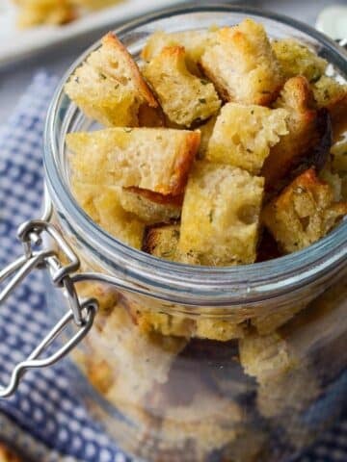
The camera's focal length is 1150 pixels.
Question: How far off is the crouton at pixel <134, 158> from point <256, 314> (inches)? Tell me briefly.
Answer: About 2.4 in.

Question: How far off is point <220, 12> from point <145, 275> (inches)? Tell me briefly.
Answer: About 4.5 in.

Question: Of the two, point <256, 314> and point <220, 12>, which one is farther back? Tell me briefly.
Answer: Point <220, 12> is further.

